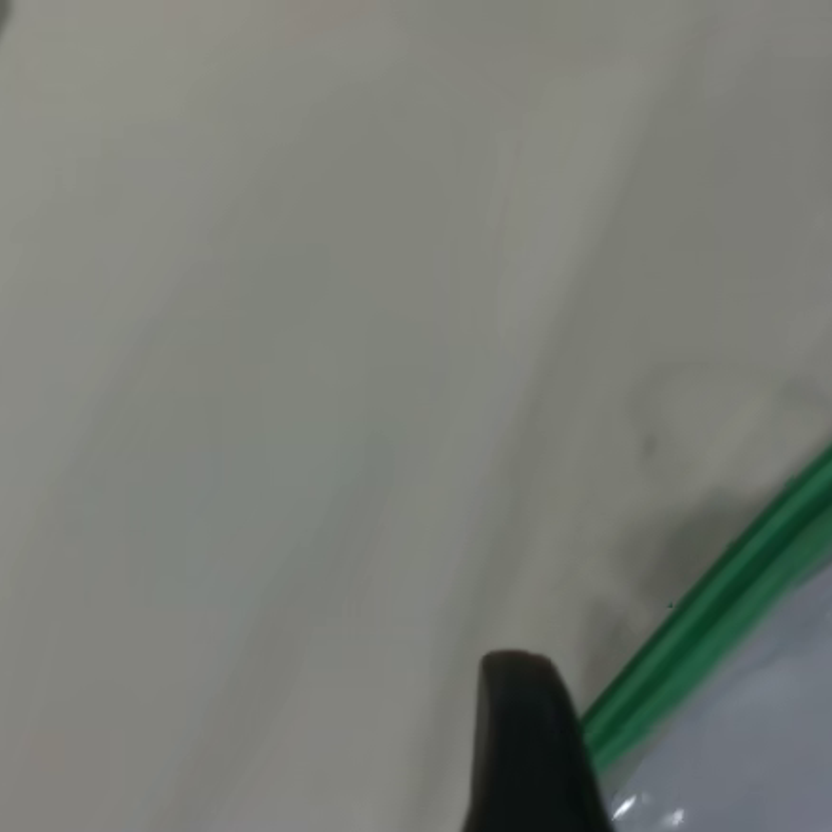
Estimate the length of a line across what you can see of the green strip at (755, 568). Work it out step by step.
Real size ≈ 1.7 cm
Edge pixels: (734, 546), (781, 595)
Size in the image = √((781 − 734)² + (595 − 546)²) = 68 px
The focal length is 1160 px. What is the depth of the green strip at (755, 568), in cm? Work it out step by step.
Distance = focal length × real size ÷ size in the image = 1160 × 1.7 ÷ 68 = 29.0 cm
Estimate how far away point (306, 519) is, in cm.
36.3
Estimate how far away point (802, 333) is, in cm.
31.5
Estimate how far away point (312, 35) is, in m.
0.381
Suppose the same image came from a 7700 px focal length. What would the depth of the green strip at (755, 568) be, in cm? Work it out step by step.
Distance = focal length × real size ÷ size in the image = 7700 × 1.7 ÷ 68 = 192.5 cm
